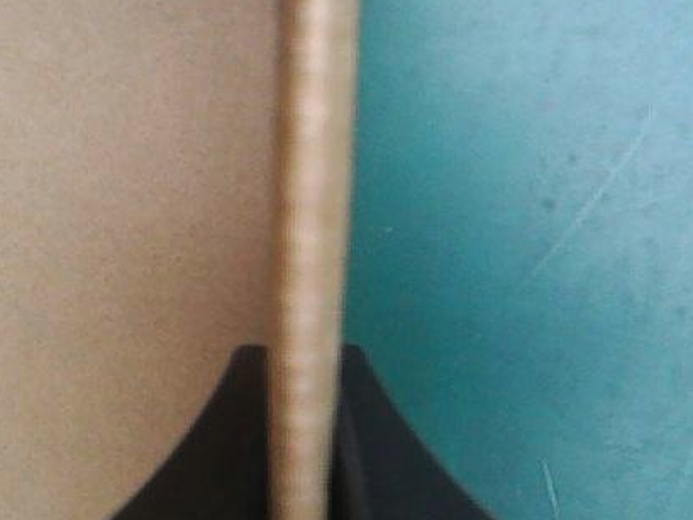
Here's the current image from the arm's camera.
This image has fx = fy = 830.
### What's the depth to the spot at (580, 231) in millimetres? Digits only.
170

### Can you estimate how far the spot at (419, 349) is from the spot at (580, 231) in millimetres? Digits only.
40

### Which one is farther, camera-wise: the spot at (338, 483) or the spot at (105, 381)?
spot at (105, 381)

